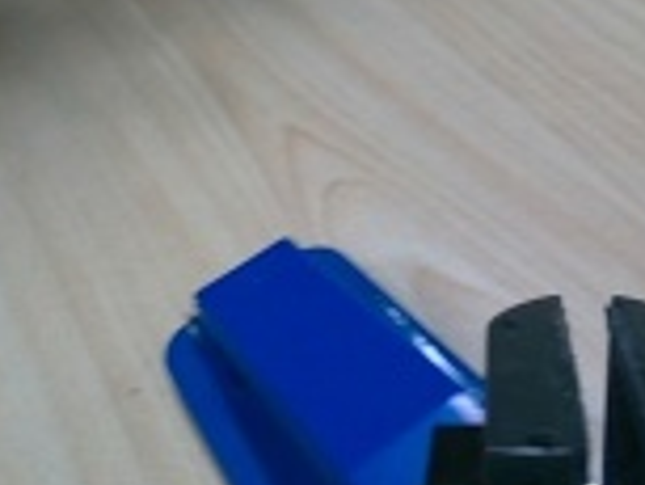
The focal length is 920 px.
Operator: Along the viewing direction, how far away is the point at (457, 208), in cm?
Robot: 23.5 cm
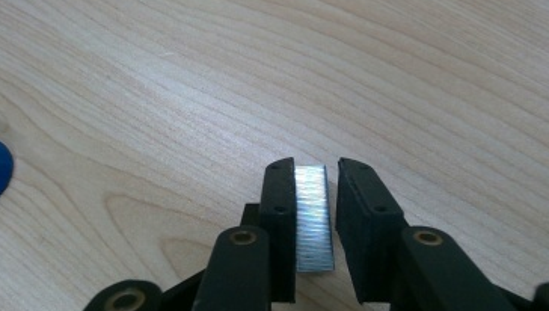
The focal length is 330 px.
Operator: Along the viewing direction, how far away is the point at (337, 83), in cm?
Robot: 13.1 cm
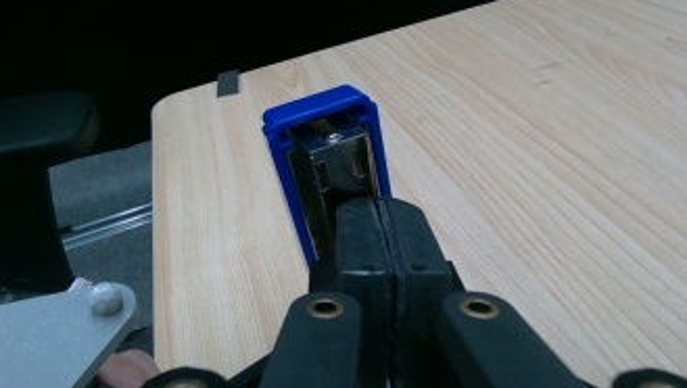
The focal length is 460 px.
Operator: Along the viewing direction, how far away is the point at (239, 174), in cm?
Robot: 31.7 cm
